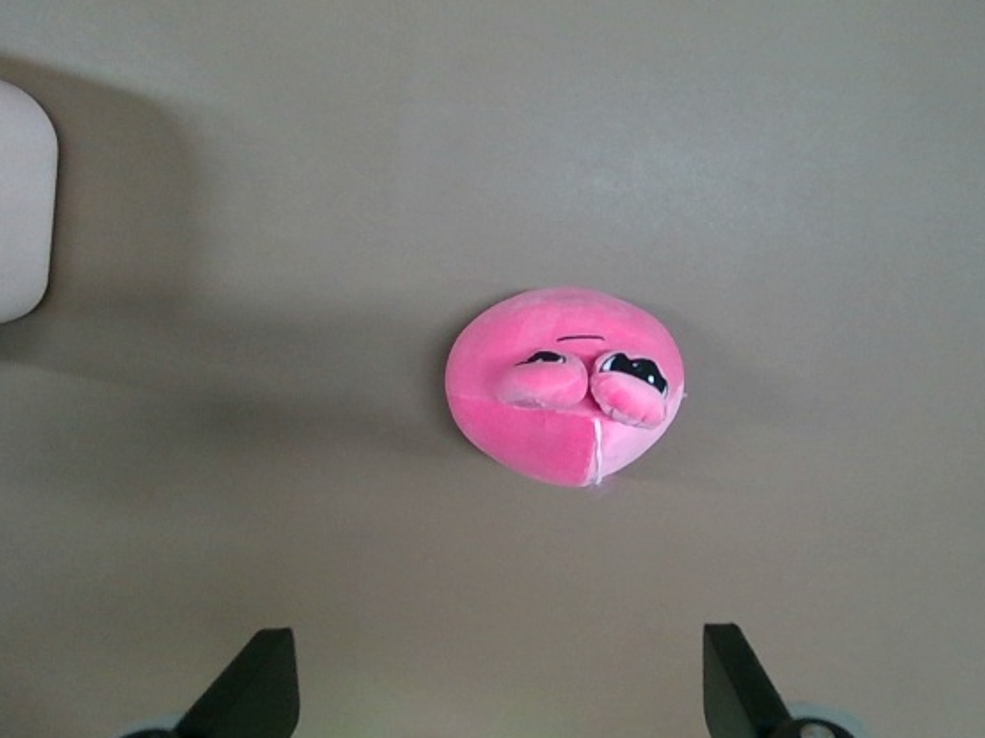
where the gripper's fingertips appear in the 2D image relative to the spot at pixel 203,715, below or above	above
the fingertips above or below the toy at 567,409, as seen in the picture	below
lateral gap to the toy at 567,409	right: 2.8 centimetres
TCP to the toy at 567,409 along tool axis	30.9 centimetres
